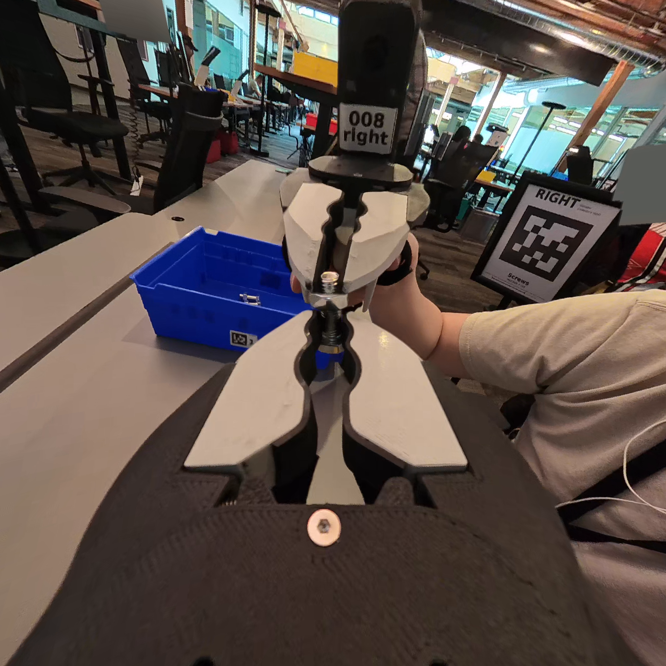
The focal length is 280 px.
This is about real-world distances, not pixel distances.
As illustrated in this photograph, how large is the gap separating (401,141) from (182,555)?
7.488 feet

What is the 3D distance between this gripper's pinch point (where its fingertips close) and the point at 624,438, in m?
0.349

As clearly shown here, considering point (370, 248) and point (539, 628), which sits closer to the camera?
point (539, 628)

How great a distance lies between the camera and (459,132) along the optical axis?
338.9 cm

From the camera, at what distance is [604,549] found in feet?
0.922

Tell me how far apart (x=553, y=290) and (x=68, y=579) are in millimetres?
965

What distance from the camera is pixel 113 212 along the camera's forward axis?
90.9 centimetres

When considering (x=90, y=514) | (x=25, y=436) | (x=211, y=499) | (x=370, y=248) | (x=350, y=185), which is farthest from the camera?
(x=25, y=436)

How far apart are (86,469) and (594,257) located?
1.004 meters

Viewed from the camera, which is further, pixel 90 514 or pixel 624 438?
pixel 624 438

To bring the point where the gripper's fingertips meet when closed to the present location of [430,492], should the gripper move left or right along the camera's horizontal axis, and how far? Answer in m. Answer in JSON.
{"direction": "right", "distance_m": 0.021}

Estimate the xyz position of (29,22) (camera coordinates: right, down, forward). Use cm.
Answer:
(-188.7, -193.5, 173.8)

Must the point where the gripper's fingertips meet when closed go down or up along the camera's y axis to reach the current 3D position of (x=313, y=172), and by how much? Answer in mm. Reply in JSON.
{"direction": "up", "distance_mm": 98}

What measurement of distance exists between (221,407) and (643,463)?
15.46 inches

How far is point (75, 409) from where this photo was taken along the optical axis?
313mm

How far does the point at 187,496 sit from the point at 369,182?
0.608ft

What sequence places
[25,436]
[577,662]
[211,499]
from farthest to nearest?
[25,436] → [211,499] → [577,662]

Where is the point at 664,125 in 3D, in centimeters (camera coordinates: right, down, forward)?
(542.2, -340.2, 457.1)

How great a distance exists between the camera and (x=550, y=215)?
70.4 centimetres

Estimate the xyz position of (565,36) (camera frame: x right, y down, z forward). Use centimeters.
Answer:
(359.4, -459.3, 432.5)

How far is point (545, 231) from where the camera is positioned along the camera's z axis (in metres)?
0.722

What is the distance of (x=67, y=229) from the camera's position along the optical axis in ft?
3.351

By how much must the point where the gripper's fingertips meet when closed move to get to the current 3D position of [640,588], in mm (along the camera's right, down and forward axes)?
(274, 237, 105)

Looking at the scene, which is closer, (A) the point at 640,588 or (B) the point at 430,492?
(B) the point at 430,492

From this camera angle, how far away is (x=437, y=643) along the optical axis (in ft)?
0.126

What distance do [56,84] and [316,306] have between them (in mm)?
3205

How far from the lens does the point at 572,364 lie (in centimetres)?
32.1
